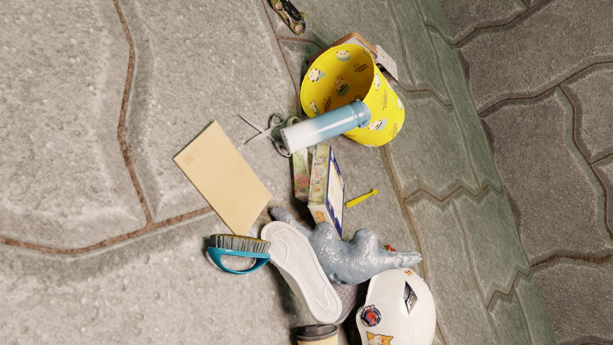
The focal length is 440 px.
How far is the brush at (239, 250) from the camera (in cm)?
83.5
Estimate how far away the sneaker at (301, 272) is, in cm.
91.2
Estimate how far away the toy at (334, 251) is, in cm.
97.5
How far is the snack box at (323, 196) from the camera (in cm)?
108.0
